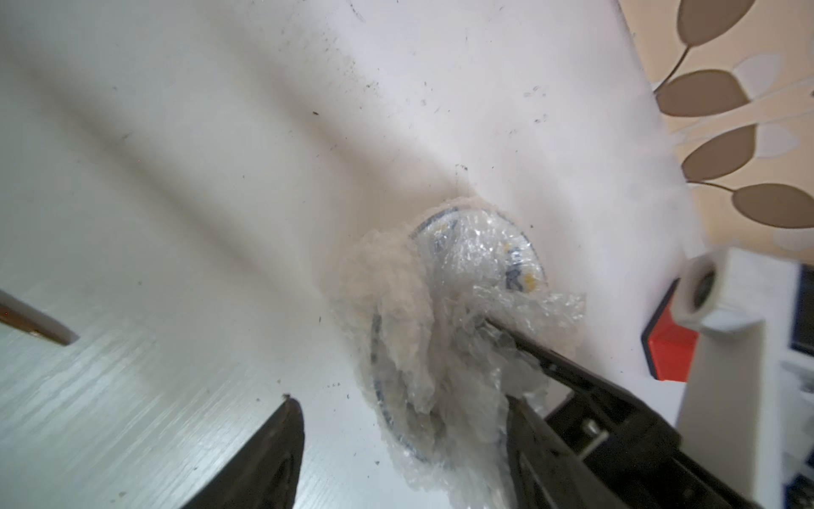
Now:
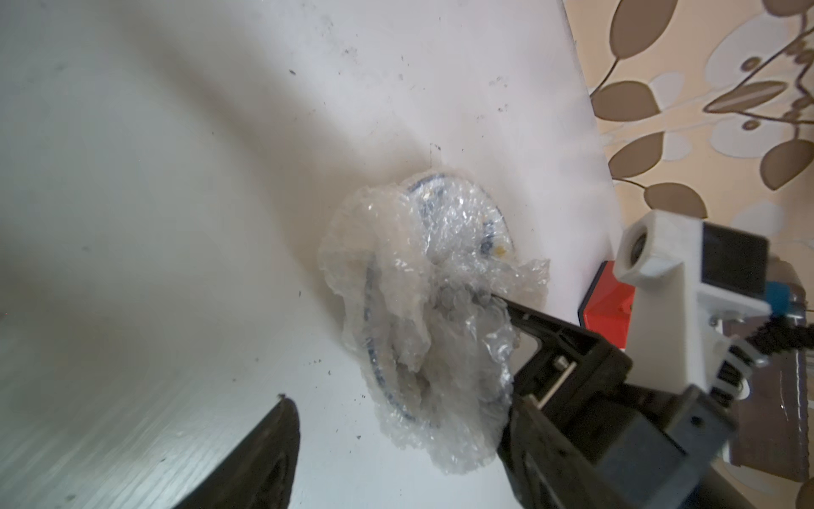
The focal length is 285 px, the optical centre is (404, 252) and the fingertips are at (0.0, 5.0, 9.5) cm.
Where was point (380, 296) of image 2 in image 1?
[383, 342]
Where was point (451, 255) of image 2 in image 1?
[472, 288]
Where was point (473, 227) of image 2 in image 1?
[494, 259]
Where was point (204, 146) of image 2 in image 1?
[234, 187]
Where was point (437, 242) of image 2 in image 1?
[454, 277]
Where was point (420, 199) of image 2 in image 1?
[430, 235]
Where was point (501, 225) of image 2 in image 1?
[529, 253]
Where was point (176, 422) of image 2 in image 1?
[207, 436]
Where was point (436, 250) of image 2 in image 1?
[454, 284]
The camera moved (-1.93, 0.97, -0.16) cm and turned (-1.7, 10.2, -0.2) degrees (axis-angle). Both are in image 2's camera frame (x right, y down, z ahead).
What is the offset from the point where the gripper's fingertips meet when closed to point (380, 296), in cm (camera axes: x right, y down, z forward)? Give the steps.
In image 1: (383, 342)
Lens distortion: small
Corrected for the turn = (383, 342) rotated by (1.7, -10.2, 0.2) degrees = (331, 335)
Disparity in x = 331 − 380 = -49 px
Pixels from centre = 331 − 404 = -73 px
Depth = (focal length × move right − pixels from centre × move ahead) ÷ disparity = (285 × (-1.93) − (-73) × (-0.16)) ÷ (-49) = (-550.05 − 11.68) ÷ (-49) = -561.73 ÷ (-49) = 11.5 cm
Right of the camera = (x − centre x) × depth ÷ focal length = (380 − 404) × 11.5 ÷ 285 = -1.0 cm
Down from the camera = (y − centre y) × depth ÷ focal length = (296 − 252) × 11.5 ÷ 285 = 1.8 cm
Offset = (right, down, depth) − fingertips = (-1.0, 1.8, 11.5) − (0.0, 5.0, 9.5) = (-1.0, -3.2, 2.0) cm
Between the fingers? no
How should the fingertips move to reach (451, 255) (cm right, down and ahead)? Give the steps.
In image 1: (472, 288)
Lens distortion: small
Corrected for the turn = (472, 288) rotated by (1.7, -10.2, 0.2) degrees = (420, 279)
Disparity in x = 420 − 451 = -31 px
Pixels from centre = 420 − 404 = 16 px
Depth = (focal length × move right − pixels from centre × move ahead) ÷ disparity = (285 × (-1.93) − 16 × (-0.16)) ÷ (-31) = (-550.05 − (-2.56)) ÷ (-31) = -547.49 ÷ (-31) = 17.7 cm
Right of the camera = (x − centre x) × depth ÷ focal length = (451 − 404) × 17.7 ÷ 285 = 2.9 cm
Down from the camera = (y − centre y) × depth ÷ focal length = (255 − 252) × 17.7 ÷ 285 = 0.2 cm
Offset = (right, down, depth) − fingertips = (2.9, 0.2, 17.7) − (0.0, 5.0, 9.5) = (2.9, -4.8, 8.2) cm
Between the fingers? no
